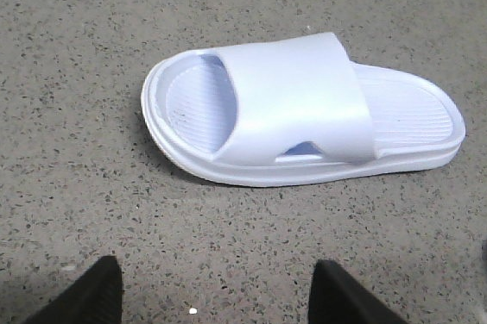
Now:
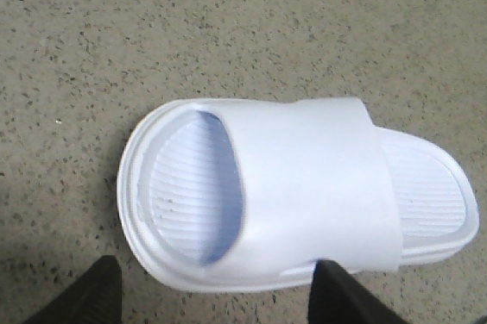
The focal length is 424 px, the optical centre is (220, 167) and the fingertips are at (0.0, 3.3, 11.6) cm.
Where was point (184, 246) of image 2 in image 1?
[197, 143]
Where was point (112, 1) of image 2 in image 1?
out of view
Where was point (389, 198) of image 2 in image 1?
[359, 100]
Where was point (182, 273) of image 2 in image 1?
[195, 156]
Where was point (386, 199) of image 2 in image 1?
[355, 100]
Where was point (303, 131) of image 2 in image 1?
[283, 54]
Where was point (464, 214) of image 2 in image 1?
[452, 127]
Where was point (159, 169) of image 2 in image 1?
[173, 94]
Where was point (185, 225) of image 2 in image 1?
[196, 131]
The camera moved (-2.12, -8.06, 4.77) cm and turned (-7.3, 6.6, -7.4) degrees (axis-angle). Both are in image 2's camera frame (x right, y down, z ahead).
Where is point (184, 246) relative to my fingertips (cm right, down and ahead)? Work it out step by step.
Same point in image 1: (197, 143)
Lens distortion: small
Without the rotation = (197, 143) rotated by (7.3, -6.6, 7.4) degrees = (154, 81)
Shift in y = 81 − 246 = -165 px
Pixels from centre = 81 − 167 = -86 px
Depth = (focal length × move down − pixels from centre × move ahead) / shift = (424 × (-8.06) − (-86) × 4.77) / (-165) = (-3417.44 − (-410.22)) / (-165) = -3007.22 / (-165) = 18.2 cm
Right of the camera = (x − centre x) × depth / focal length = (184 − 220) × 18.2 / 424 = -1.5 cm
Down from the camera = (y − centre y) × depth / focal length = (246 − 167) × 18.2 / 424 = 3.4 cm
From the fingertips = (right, down, depth) − fingertips = (-1.5, 3.4, 18.2) − (0.0, 3.3, 11.6) = (-1.5, 0.1, 6.6) cm
Would the fingertips close on that exact spot? no
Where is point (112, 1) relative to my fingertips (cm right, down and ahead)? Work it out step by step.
Same point in image 1: out of view, so can't triangulate
Depth ≈ 24.1 cm
Right of the camera = (x − centre x) × depth / focal length = (112 − 220) × 24.1 / 424 = -6.1 cm
Down from the camera = (y − centre y) × depth / focal length = (1 − 167) × 24.1 / 424 = -9.4 cm
From the fingertips = (right, down, depth) − fingertips = (-6.1, -9.4, 24.1) − (0.0, 3.3, 11.6) = (-6.1, -12.7, 12.5) cm
Would the fingertips close on that exact spot? no
